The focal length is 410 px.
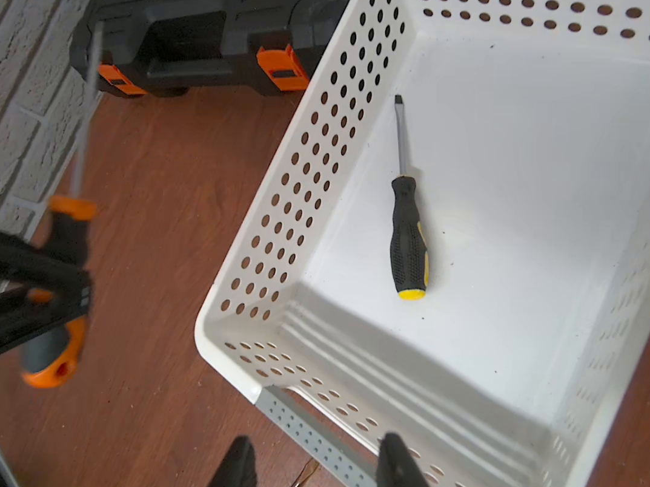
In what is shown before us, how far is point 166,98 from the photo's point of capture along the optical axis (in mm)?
470

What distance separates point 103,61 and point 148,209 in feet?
0.517

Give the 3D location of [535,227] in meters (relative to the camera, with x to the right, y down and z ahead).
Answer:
(0.133, -0.010, 0.261)

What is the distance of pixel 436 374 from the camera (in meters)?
0.270

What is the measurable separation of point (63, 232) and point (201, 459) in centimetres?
23.6

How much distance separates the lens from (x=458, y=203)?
0.939ft

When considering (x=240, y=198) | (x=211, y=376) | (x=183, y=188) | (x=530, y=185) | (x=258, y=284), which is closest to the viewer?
(x=530, y=185)

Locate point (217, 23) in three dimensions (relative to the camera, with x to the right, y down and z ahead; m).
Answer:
(-0.101, -0.194, 0.372)

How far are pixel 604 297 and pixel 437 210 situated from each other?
11.0 centimetres

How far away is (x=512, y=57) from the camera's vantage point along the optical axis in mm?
292

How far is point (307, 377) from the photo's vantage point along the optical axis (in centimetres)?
28.1

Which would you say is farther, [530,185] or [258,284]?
[258,284]

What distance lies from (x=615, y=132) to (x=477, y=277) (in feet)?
0.387

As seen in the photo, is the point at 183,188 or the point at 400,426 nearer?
the point at 400,426

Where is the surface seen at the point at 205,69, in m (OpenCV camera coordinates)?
(-0.114, -0.155, 0.380)

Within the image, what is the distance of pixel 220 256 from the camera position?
1.244ft

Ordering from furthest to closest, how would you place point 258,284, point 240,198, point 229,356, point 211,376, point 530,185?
point 240,198
point 211,376
point 258,284
point 530,185
point 229,356

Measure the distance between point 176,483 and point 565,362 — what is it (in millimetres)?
307

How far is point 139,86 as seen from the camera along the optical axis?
441 mm

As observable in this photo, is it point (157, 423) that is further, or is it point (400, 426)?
point (157, 423)

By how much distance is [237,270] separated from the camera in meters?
0.275

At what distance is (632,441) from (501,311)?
0.282 ft

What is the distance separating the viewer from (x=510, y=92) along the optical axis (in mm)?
287
